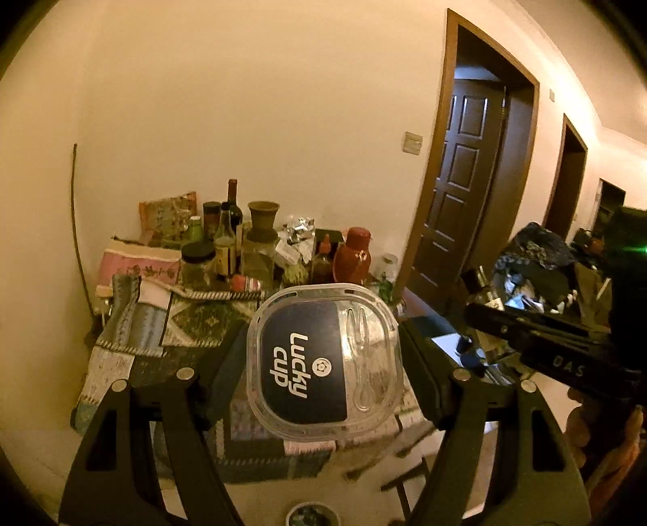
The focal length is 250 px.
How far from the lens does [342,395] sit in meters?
0.095

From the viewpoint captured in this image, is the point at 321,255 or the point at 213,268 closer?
the point at 213,268

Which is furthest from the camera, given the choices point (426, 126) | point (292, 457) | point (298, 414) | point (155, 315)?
point (426, 126)

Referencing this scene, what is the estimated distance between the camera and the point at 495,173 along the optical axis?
1.341m

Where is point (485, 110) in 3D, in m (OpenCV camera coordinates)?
(1.157, -1.076, 1.261)

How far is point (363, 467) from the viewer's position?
340 mm

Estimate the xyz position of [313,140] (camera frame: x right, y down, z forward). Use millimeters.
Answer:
(-37, -430, 817)

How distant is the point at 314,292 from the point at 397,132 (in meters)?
0.962

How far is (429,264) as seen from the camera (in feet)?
6.584

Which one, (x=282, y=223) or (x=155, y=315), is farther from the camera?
(x=282, y=223)

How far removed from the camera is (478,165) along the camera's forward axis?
1.447 meters

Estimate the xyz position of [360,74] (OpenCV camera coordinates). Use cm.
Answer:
(13.5, -68.6, 72.1)

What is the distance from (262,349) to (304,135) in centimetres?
84.9

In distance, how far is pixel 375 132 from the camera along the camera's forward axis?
2.785 feet

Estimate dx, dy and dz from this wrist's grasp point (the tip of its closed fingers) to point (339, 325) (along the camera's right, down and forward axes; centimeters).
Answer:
(0.7, -0.6, -2.0)

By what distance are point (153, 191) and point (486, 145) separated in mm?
1960

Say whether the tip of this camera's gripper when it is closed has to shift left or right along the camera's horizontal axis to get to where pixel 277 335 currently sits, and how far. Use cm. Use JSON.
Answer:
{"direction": "left", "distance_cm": 2.1}

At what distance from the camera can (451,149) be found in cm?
161.9

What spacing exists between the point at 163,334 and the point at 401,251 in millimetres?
1028

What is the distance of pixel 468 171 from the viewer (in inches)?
60.43

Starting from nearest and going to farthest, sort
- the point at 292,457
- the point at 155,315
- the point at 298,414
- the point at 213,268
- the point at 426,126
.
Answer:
the point at 298,414, the point at 292,457, the point at 155,315, the point at 213,268, the point at 426,126

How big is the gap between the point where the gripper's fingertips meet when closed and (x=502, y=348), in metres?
0.138

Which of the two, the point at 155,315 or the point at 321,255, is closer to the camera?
the point at 155,315

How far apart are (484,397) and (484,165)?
6.122 feet

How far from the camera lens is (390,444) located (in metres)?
0.376

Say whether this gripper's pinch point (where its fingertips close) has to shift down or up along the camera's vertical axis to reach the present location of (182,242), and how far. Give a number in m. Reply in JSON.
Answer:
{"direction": "up", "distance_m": 0.098}

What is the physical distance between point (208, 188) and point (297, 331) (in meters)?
0.853
